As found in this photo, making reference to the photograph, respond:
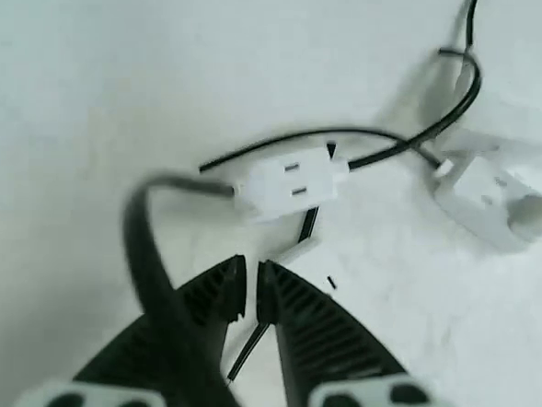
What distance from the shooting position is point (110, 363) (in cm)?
8.5

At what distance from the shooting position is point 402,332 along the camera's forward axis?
19.9cm

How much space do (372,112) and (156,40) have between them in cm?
11.9

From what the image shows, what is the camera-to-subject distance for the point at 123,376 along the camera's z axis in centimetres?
8.2

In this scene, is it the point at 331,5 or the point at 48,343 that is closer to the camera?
the point at 48,343

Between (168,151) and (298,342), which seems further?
(168,151)

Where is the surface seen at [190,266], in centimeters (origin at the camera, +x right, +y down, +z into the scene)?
(-3.8, 3.0, 19.8)

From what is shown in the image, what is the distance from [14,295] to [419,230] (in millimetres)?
195

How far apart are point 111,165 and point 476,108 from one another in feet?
0.60

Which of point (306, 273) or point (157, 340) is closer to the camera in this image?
point (157, 340)

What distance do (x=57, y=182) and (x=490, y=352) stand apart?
22.4 centimetres

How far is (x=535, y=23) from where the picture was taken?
236 mm

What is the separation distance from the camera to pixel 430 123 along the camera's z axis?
0.723 ft

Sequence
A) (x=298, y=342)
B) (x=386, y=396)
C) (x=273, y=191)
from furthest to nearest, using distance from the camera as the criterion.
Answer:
(x=273, y=191), (x=298, y=342), (x=386, y=396)

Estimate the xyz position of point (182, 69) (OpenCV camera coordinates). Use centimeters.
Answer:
(-4.6, -7.0, 21.8)

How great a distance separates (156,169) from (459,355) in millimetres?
173

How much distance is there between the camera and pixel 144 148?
0.21m

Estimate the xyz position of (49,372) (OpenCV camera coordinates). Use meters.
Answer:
(-0.099, 0.075, 0.185)

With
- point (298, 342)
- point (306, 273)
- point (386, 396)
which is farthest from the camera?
point (306, 273)

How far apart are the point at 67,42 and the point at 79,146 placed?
0.186 feet

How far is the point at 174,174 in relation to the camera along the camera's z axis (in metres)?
0.21

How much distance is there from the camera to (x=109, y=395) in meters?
0.07

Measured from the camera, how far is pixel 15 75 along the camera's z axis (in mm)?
211
